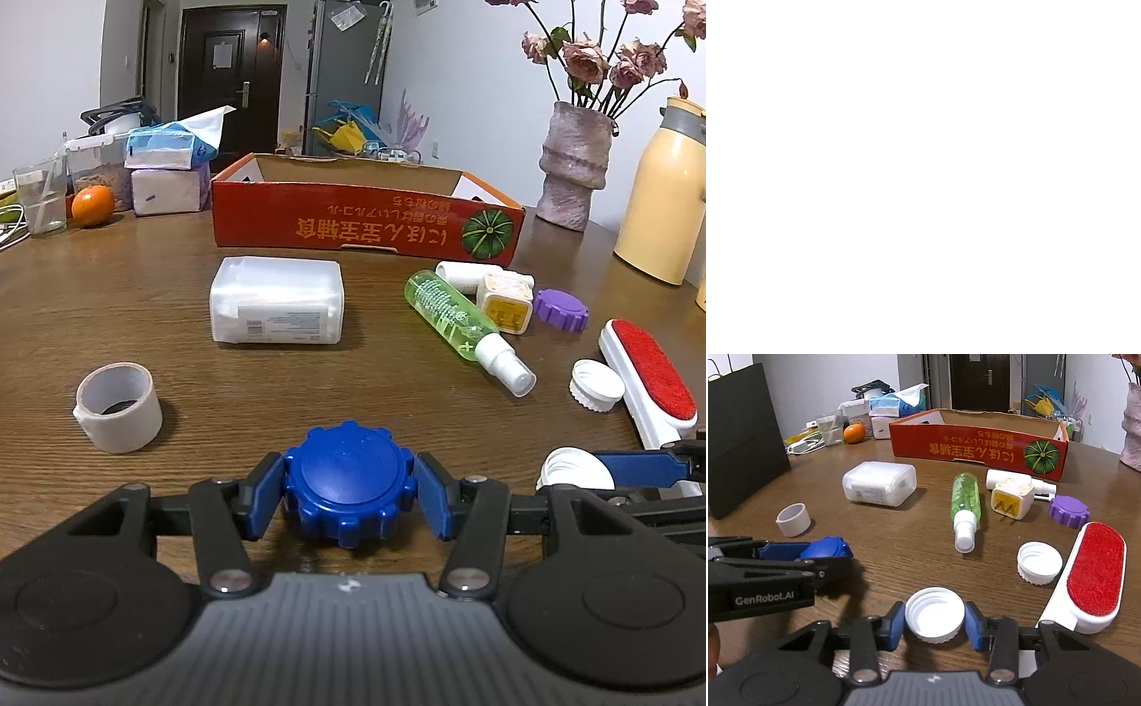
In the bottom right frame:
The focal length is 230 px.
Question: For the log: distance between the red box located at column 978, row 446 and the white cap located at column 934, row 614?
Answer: About 12.3 in

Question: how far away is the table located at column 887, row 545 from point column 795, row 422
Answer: About 156.2 in

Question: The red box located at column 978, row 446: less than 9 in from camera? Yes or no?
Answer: No

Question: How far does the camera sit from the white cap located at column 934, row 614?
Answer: About 5.5 in

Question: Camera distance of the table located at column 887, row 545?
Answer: About 9.4 in

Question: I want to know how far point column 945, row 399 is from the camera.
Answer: About 162.9 in

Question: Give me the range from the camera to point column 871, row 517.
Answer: About 11.2 in

